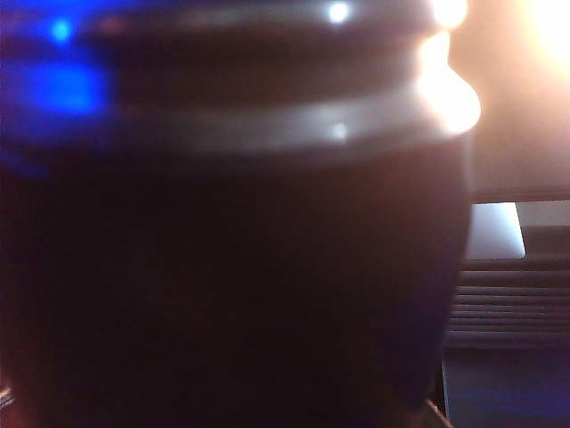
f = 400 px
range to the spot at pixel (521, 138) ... 44.3 centimetres
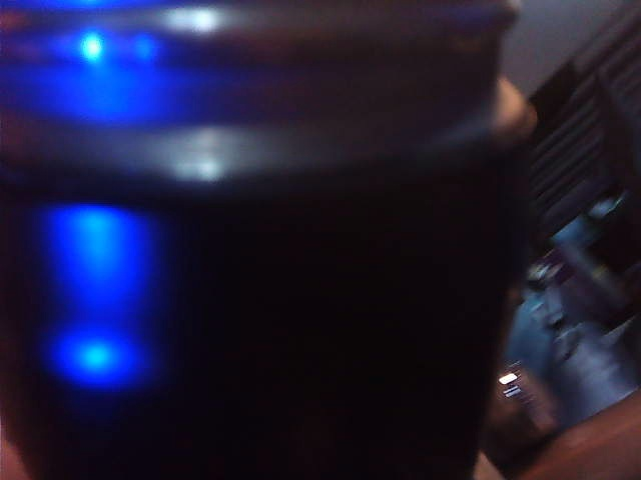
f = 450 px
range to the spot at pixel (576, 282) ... 63.9 centimetres
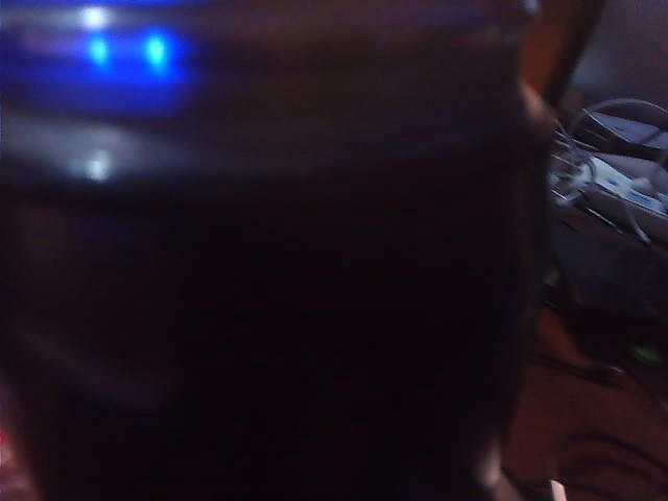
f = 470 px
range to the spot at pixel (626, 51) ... 90.0 centimetres
